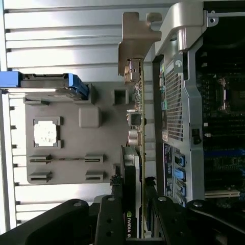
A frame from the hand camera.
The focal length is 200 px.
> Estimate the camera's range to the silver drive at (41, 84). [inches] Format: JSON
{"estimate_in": 10.3}
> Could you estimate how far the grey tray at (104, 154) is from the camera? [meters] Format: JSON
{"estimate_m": 0.416}
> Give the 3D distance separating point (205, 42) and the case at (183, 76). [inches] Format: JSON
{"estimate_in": 6.3}
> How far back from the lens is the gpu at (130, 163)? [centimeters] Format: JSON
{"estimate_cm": 14.3}
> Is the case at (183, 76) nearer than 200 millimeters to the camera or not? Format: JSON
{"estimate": false}
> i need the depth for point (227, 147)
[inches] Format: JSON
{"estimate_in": 15.9}
